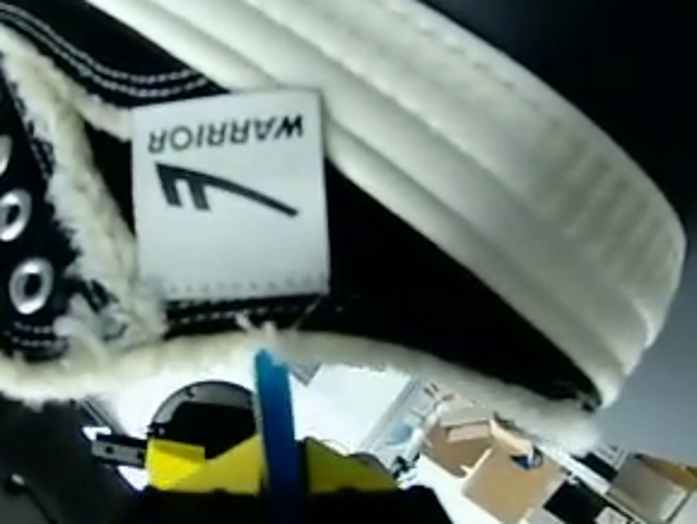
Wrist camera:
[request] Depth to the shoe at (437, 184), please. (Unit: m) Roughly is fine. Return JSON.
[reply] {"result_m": 0.08}
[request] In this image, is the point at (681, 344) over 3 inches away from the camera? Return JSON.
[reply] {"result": true}
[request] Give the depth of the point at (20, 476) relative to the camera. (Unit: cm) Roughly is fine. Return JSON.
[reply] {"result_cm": 328}
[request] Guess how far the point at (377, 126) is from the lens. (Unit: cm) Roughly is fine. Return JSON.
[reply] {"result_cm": 8}
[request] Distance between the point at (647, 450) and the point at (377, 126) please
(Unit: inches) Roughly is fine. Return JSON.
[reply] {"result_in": 14}
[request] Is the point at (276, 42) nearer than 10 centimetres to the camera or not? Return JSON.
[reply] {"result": true}
